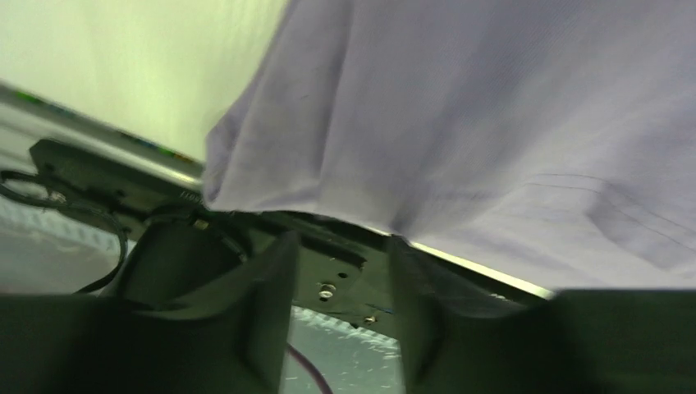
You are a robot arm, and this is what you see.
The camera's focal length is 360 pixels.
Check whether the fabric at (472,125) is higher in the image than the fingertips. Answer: Yes.
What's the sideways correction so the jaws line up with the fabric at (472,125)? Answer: 2.0 inches to the right or so.
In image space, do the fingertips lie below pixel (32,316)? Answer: No.
